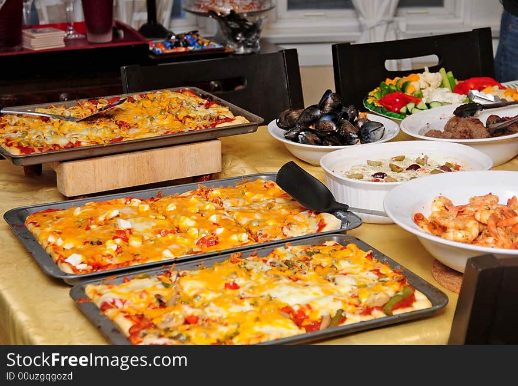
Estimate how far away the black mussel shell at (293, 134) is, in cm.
196.4
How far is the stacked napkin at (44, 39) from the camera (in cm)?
348.6
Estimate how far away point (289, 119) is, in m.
2.070
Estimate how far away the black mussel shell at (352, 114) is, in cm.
200.0
